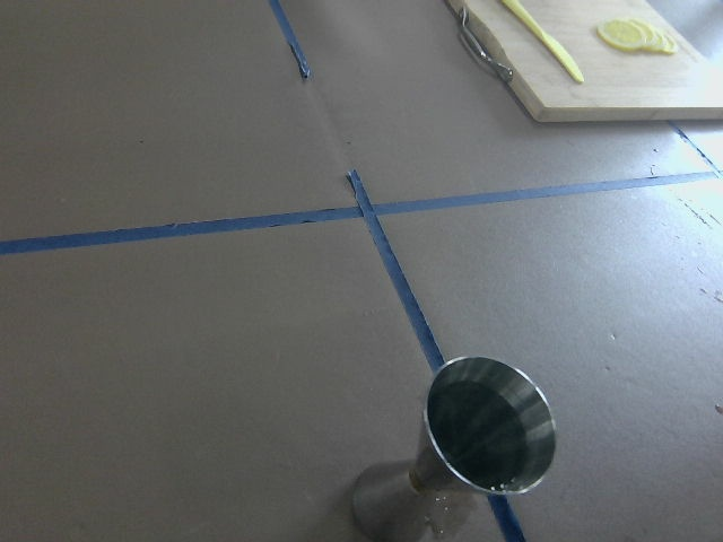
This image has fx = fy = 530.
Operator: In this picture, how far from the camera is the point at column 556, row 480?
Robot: 11.7 in
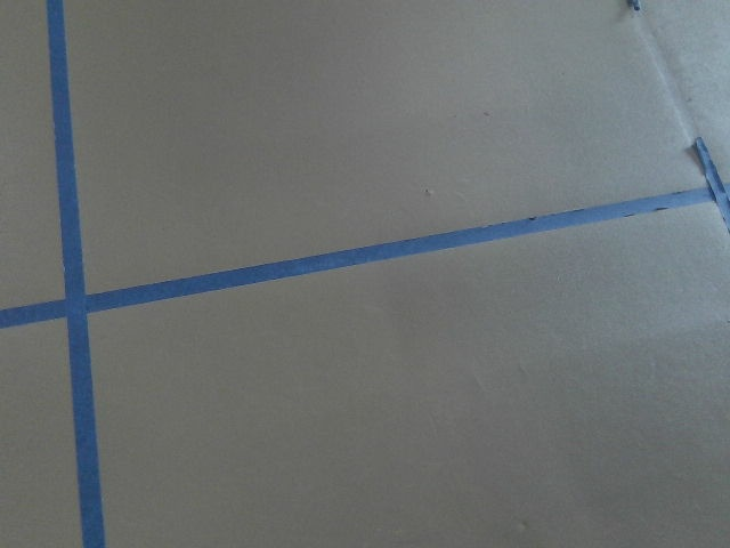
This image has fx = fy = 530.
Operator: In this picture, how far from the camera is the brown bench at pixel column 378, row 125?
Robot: 13.4 in
